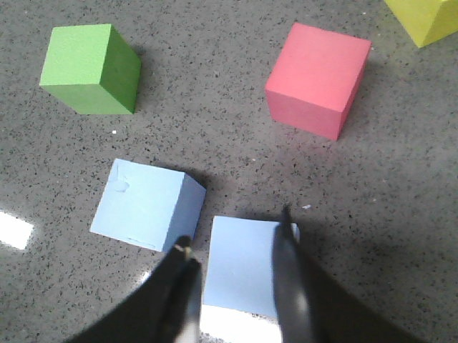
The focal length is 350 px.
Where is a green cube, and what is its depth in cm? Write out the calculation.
Location: (91, 68)
Endpoints: (43, 69), (139, 69)
Apparent size = 139 - 43 = 96 px
Actual size ≈ 8.8 cm
Depth = focal length × actual size / apparent size = 350 × 8.8 / 96 = 32.1 cm
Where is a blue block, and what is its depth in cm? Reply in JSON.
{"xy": [150, 205], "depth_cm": 26.1}
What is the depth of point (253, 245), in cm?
23.6
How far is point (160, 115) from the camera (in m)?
0.348
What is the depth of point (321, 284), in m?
0.081
